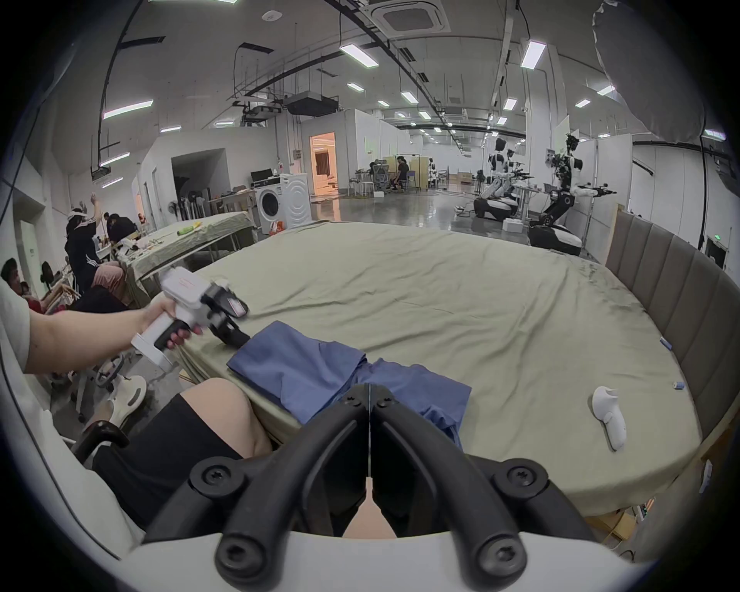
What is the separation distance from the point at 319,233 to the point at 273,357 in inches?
36.26

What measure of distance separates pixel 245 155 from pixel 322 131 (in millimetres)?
2826

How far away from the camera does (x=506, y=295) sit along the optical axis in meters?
0.551

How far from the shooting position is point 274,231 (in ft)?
9.052

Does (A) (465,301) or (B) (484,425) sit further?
(A) (465,301)

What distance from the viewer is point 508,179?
3.060 metres

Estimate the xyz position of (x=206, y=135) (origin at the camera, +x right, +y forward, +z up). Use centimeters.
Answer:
(-496.2, 417.9, 489.1)

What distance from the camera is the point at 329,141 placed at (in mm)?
6752

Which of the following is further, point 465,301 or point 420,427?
point 465,301

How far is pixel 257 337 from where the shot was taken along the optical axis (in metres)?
0.371

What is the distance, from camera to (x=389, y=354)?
397 mm

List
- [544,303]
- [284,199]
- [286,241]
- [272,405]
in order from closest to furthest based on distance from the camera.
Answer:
[272,405]
[544,303]
[286,241]
[284,199]

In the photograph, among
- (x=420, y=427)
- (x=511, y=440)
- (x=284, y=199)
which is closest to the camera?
(x=420, y=427)

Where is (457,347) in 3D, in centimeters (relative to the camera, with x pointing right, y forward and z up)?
(17.1, 40.1, -10.1)

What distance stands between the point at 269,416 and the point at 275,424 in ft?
0.062

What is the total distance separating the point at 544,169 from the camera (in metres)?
3.807

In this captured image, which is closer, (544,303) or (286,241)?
(544,303)

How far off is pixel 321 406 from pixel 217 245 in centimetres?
232.7

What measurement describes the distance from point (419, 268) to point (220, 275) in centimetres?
76.7

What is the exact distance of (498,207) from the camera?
333.6 cm

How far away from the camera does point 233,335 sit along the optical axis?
1.307ft

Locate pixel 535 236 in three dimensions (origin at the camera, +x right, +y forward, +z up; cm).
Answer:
(192.2, 202.1, 69.2)

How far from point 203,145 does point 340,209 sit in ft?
16.509
